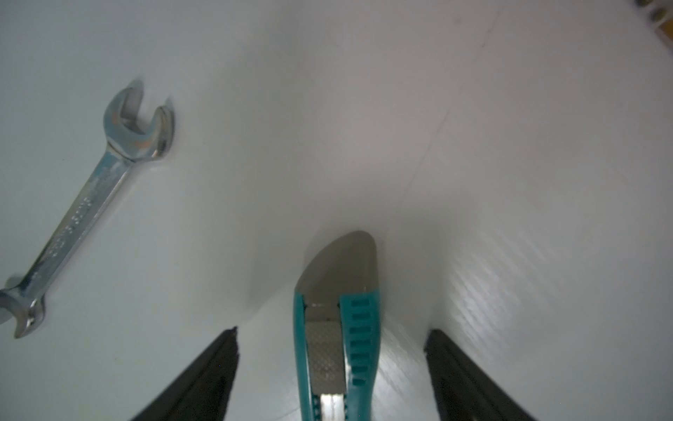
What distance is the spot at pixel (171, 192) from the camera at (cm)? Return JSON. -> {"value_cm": 11.0}
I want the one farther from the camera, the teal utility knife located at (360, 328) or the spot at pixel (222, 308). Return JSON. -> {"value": "spot at pixel (222, 308)"}
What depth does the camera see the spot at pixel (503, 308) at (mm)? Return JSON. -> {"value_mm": 92}
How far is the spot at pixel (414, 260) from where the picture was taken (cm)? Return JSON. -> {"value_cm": 9.6}
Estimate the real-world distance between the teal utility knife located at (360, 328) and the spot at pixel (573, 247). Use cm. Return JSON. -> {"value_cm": 8.2}
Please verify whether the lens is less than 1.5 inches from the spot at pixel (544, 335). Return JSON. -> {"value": false}
